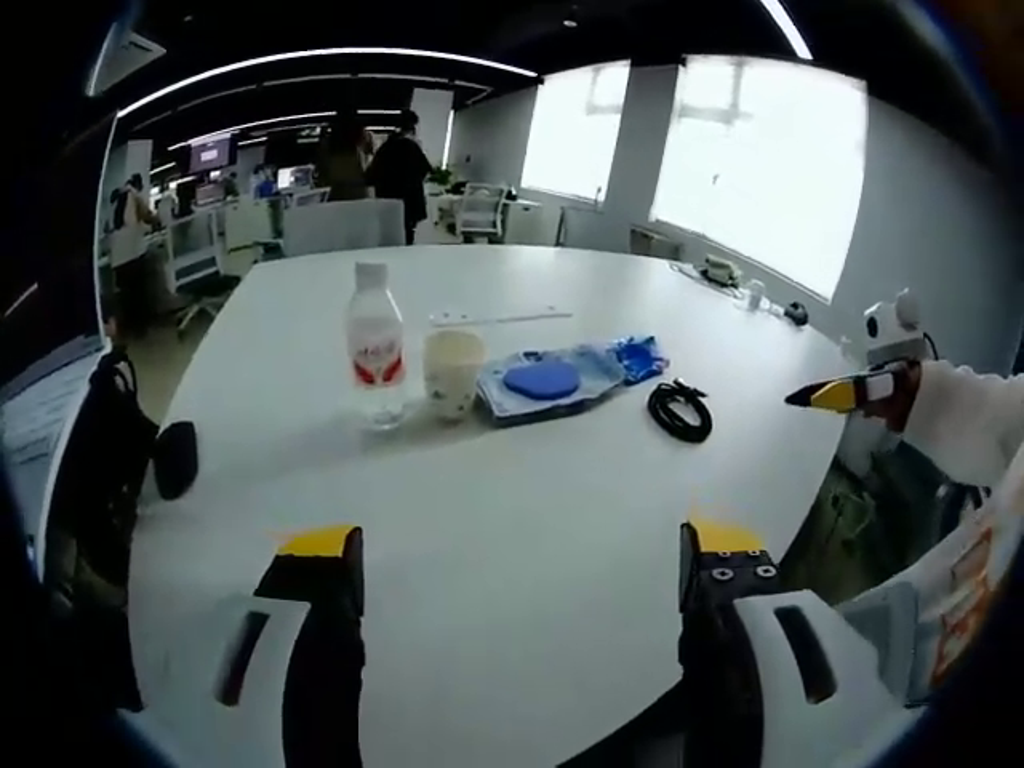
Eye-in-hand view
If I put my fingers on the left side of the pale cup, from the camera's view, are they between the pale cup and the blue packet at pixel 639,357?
no
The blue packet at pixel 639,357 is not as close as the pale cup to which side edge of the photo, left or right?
left
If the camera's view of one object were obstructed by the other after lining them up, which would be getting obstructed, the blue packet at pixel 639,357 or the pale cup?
the blue packet
